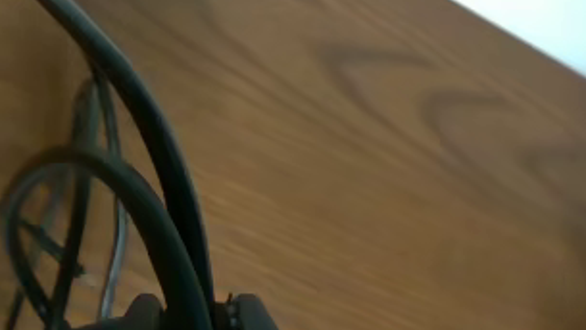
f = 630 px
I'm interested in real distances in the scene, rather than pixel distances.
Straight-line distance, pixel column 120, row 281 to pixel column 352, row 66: 23 cm.
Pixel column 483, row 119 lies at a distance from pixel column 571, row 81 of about 12 cm.
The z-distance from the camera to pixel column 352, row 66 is 46 cm.
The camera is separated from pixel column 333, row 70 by 45 cm.
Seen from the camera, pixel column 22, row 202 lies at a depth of 31 cm.
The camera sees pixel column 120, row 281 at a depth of 34 cm.
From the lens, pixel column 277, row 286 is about 40 cm away.
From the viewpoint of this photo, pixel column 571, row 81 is 59 cm away.
